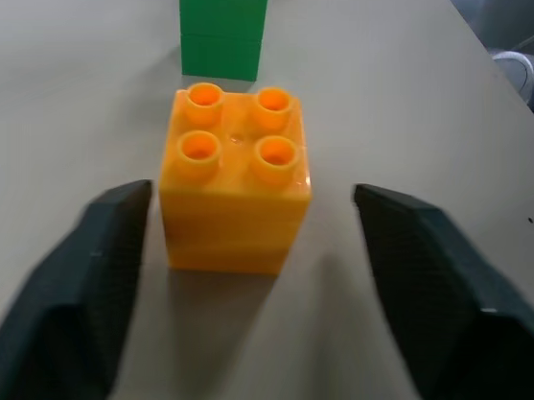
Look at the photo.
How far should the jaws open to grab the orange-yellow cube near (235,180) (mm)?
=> I'd say 32 mm.
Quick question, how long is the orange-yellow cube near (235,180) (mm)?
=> Best guess, 47 mm.
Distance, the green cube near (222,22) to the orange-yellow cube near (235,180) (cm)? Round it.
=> Around 8 cm, point to point.
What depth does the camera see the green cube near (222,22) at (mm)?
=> 140 mm, roughly.
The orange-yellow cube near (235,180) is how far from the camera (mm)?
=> 79 mm or so.
